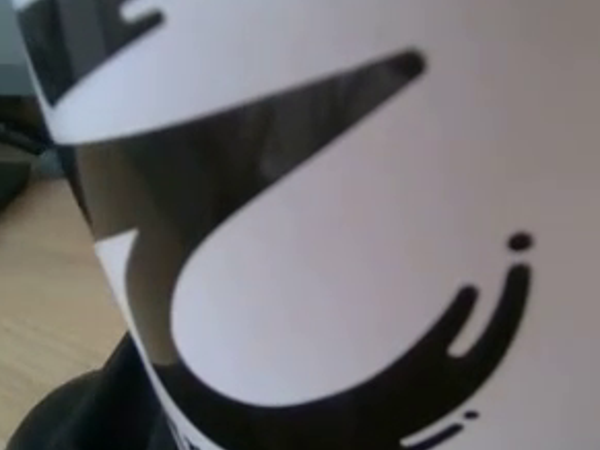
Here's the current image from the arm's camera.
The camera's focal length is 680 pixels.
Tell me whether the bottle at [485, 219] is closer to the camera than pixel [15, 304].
yes
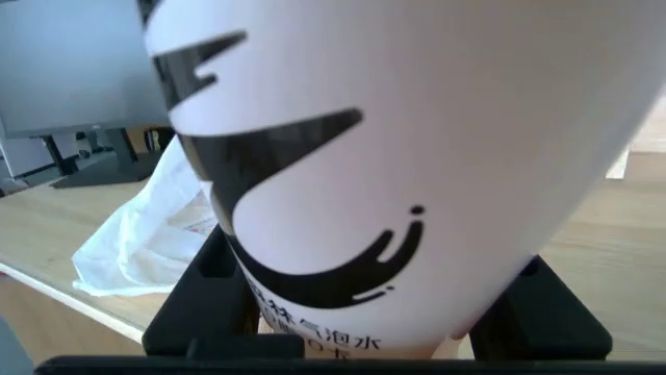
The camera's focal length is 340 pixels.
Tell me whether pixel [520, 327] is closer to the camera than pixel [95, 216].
yes
